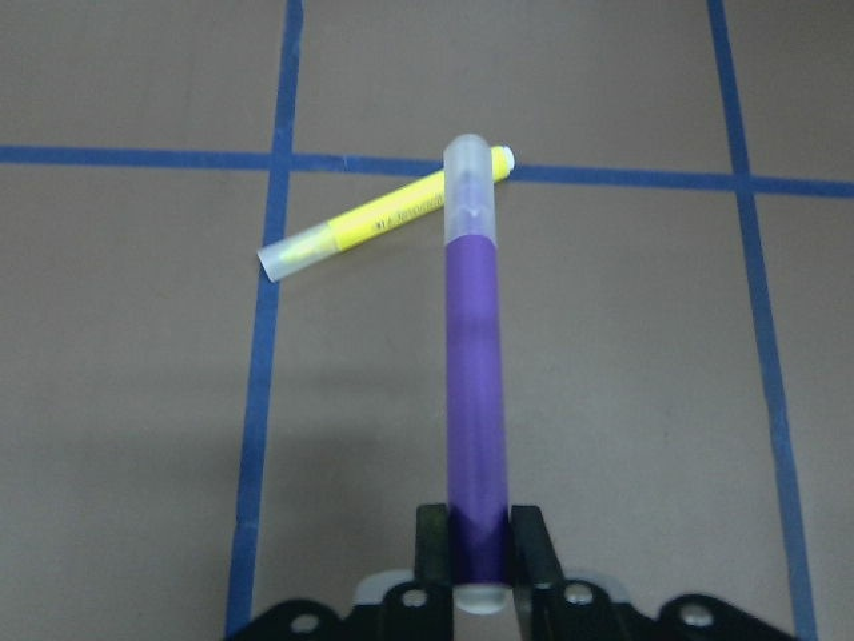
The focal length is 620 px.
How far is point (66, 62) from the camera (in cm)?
32.4
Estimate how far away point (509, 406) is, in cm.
28.2
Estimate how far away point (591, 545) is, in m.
0.268
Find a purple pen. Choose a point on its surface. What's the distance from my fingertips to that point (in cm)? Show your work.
Where the fingertips would meet: pixel (478, 545), depth ≈ 16.0 cm
Purple pen: pixel (475, 397), depth ≈ 16.0 cm
Ahead = object depth − fingertip depth = 16.0 − 16.0 = 0.0 cm
Right of the fingertips ≈ -0.1 cm
Down from the fingertips ≈ -3.8 cm
Distance = √(ahead² + right² + down²) = √(0.0² + (-0.1)² + (-3.8)²) = 3.8 cm
